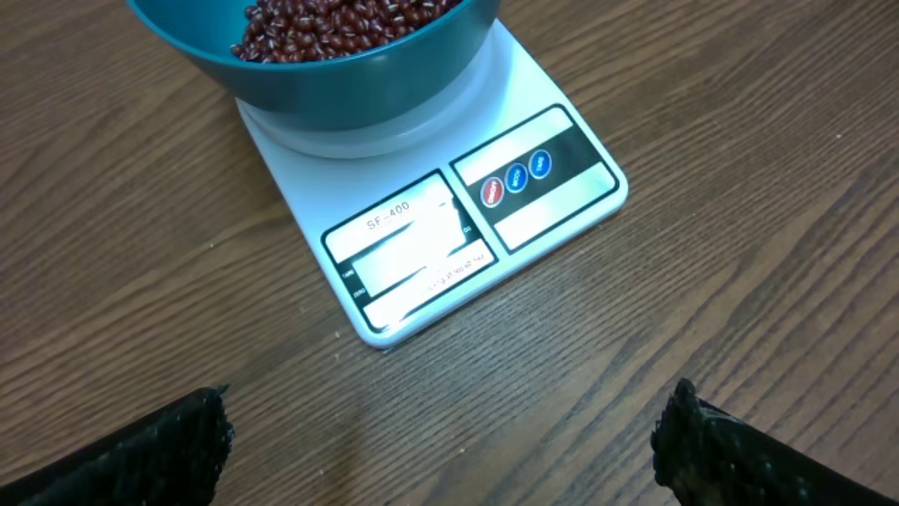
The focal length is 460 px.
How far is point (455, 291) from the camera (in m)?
0.213
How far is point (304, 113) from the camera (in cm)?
18.7
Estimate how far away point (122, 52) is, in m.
0.298
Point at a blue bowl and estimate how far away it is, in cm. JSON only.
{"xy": [351, 92], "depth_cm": 17.1}
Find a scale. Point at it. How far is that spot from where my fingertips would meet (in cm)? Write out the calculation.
Where the fingertips would meet: at (446, 416), depth ≈ 9.5 cm
Scale: at (436, 197), depth ≈ 22.6 cm
Forward = object depth - fingertip depth = 22.6 - 9.5 = 13.1 cm
Right of the fingertips ≈ -0.6 cm
Down from the fingertips ≈ -6.2 cm
Total distance = √(forward² + right² + down²) = √(13.1² + (-0.6)² + (-6.2)²) = 14.5 cm
